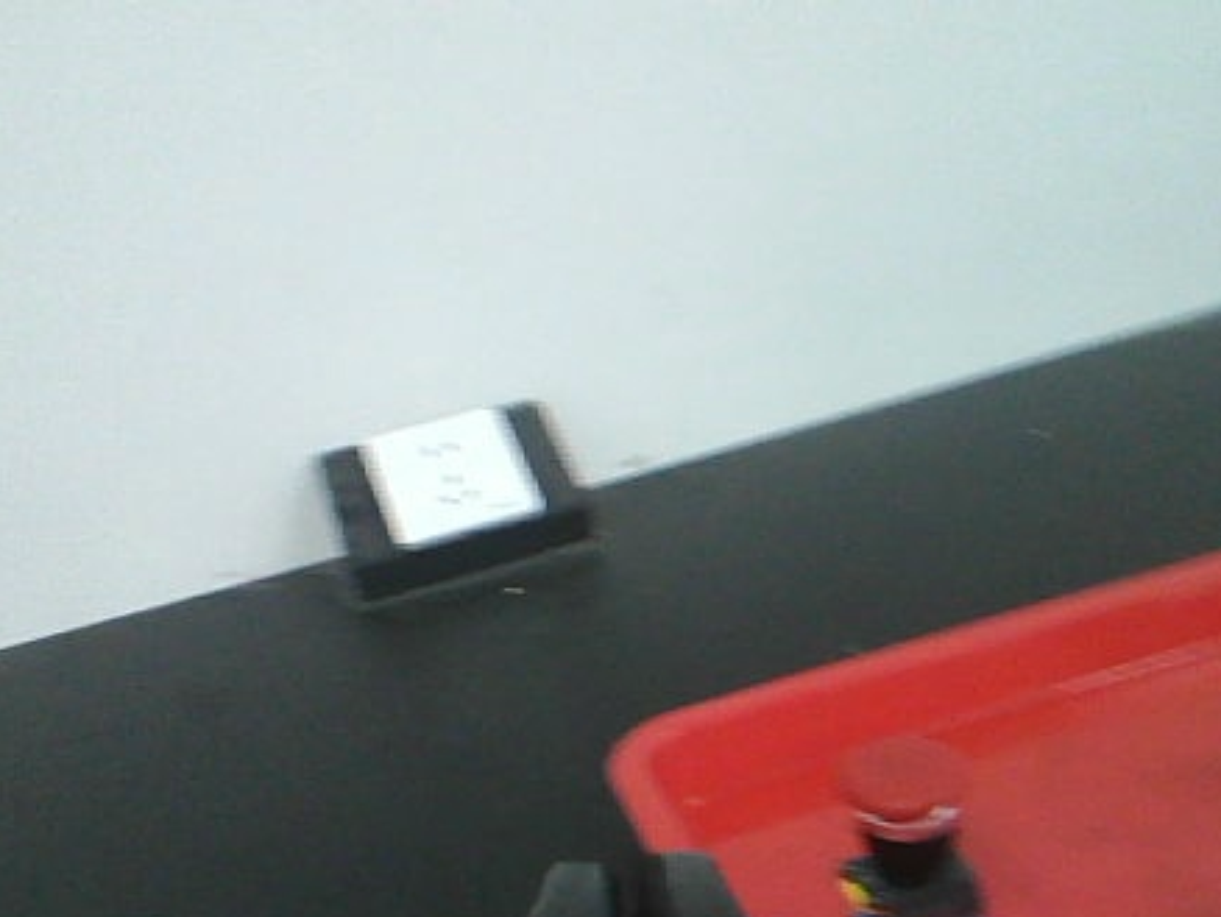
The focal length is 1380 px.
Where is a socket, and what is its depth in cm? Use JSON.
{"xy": [458, 494], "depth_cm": 82.9}
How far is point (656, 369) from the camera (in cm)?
91.2
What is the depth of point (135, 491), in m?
0.842
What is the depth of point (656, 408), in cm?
92.3
